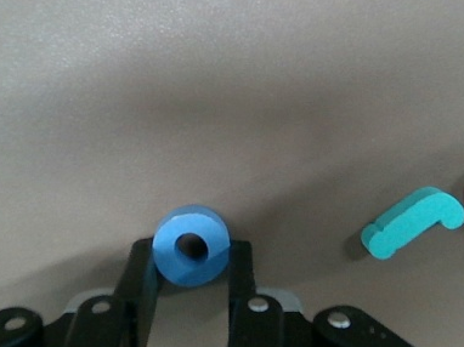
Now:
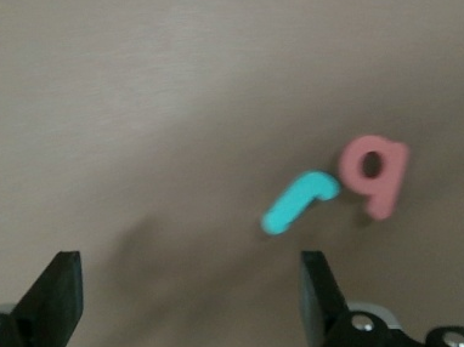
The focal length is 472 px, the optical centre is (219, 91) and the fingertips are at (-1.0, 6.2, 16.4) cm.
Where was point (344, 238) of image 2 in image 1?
[450, 275]
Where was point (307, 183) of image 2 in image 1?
[432, 205]
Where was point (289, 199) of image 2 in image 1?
[406, 219]
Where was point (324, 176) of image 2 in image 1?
[452, 199]
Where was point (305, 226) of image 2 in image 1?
[414, 254]
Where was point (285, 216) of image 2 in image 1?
[396, 239]
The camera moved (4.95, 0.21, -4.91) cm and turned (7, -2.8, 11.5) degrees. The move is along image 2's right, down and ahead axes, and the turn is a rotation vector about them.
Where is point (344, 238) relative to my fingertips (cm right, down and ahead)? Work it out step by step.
In image 1: (450, 275)
Lens distortion: small
With the camera's turn undone = (450, 275) rotated by (-7, 2.8, -11.5) degrees = (533, 293)
Disparity in x = 533 - 344 = 189 px
Pixels from centre = 533 - 219 = 314 px
Depth = (focal length * move right - pixels from centre * move ahead) / disparity = (472 * 4.95 - 314 * (-4.91)) / 189 = (2336.4 - (-1541.74)) / 189 = 3878.14 / 189 = 20.5 cm
Right of the camera = (x - centre x) * depth / focal length = (344 - 219) * 20.5 / 472 = 5.4 cm
Down from the camera = (y - centre y) * depth / focal length = (238 - 91) * 20.5 / 472 = 6.4 cm
From the fingertips = (right, down, depth) - fingertips = (5.4, 6.4, 20.5) - (-1.0, 6.2, 16.4) = (6.4, 0.2, 4.1) cm
Is that point where the fingertips would close? no
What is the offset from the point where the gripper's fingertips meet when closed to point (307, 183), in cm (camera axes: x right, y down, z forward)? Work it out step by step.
In image 1: (432, 205)
Lens distortion: small
With the camera's turn undone = (432, 205) rotated by (-7, 2.8, -11.5) degrees = (494, 221)
Disparity in x = 494 - 307 = 187 px
Pixels from centre = 494 - 219 = 275 px
Depth = (focal length * move right - pixels from centre * move ahead) / disparity = (472 * 4.95 - 275 * (-4.91)) / 187 = (2336.4 - (-1350.25)) / 187 = 3686.65 / 187 = 19.7 cm
Right of the camera = (x - centre x) * depth / focal length = (307 - 219) * 19.7 / 472 = 3.7 cm
Down from the camera = (y - centre y) * depth / focal length = (183 - 91) * 19.7 / 472 = 3.8 cm
From the fingertips = (right, down, depth) - fingertips = (3.7, 3.8, 19.7) - (-1.0, 6.2, 16.4) = (4.7, -2.4, 3.3) cm
Is that point where the fingertips would close? no
